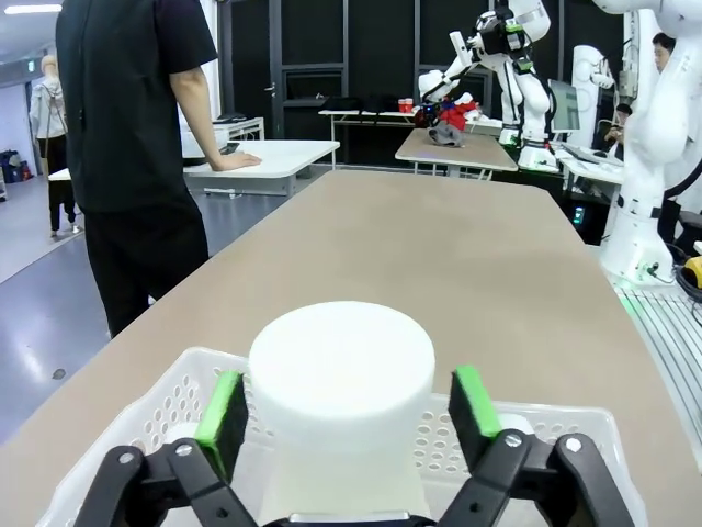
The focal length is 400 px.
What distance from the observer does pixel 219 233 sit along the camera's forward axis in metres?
3.220

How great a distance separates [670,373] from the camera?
50.5 cm

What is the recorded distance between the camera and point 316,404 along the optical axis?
0.097 meters

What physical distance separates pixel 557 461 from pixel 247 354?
0.326m

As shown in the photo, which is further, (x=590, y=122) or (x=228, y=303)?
(x=590, y=122)

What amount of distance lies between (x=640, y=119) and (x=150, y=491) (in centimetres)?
96.4

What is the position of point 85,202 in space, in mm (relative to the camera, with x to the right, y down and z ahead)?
(-680, -175, 855)

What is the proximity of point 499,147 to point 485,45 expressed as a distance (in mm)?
1719

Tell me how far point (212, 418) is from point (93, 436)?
244 mm

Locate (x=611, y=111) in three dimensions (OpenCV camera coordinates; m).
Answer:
(2.908, -1.763, 3.465)

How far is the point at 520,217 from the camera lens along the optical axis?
0.744 meters

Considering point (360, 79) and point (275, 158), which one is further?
point (360, 79)

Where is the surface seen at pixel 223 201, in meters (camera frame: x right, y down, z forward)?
(-1.345, -0.741, 4.064)

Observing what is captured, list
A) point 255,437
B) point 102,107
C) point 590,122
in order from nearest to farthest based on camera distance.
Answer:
point 255,437 < point 102,107 < point 590,122

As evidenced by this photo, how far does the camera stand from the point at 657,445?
243 mm

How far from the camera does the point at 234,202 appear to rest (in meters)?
3.987

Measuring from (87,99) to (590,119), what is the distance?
13.844 ft

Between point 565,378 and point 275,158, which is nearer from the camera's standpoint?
point 565,378

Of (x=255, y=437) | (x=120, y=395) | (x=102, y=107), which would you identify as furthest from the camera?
(x=102, y=107)

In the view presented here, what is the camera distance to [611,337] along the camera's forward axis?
1.263 ft

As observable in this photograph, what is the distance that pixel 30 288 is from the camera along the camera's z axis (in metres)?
2.293

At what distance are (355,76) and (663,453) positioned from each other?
522.0 centimetres

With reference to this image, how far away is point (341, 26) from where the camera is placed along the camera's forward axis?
4.471m
